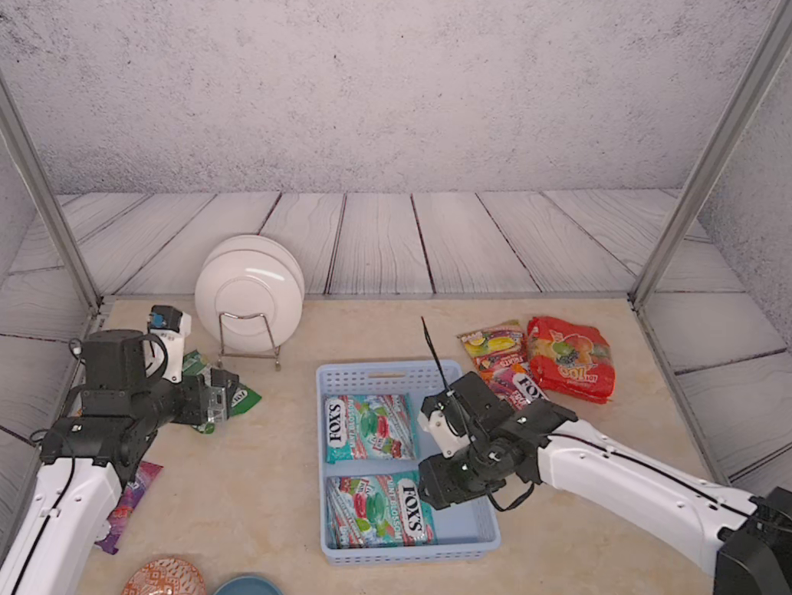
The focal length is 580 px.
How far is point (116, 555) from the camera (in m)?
0.88
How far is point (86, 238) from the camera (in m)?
1.16
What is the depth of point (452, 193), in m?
1.07
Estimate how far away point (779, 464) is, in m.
0.89
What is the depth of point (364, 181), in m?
1.05
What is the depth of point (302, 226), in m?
1.13
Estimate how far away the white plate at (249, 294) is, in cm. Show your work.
True size ≈ 21.9 cm
Edges: (249, 235), (249, 353)
Size in the image = 353 - 235 = 118 px
Distance = focal length * true size / size in the image = 580 * 21.9 / 118 = 107.6 cm
